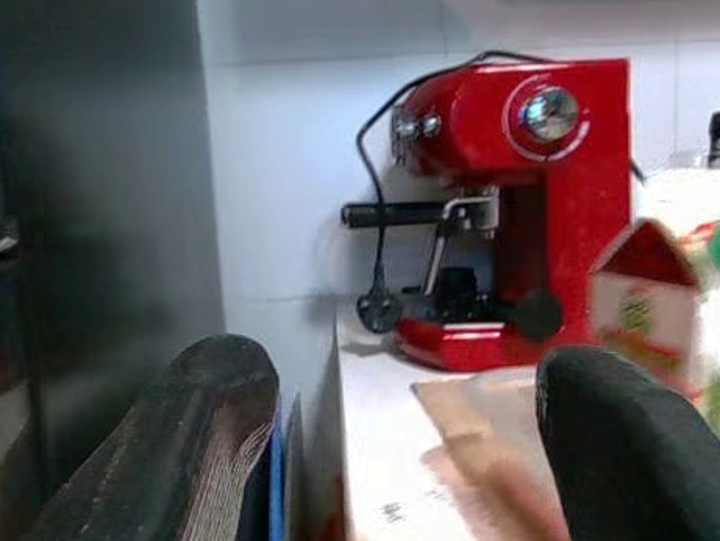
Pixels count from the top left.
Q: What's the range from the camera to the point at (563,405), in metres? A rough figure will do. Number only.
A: 0.09
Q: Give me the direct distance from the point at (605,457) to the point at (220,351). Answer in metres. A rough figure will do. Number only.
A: 0.05
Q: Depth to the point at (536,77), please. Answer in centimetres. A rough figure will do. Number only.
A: 57
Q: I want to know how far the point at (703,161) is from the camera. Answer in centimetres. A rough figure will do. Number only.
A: 76
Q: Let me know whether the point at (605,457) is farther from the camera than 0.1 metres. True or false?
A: false
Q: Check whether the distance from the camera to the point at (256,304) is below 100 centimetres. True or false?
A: true
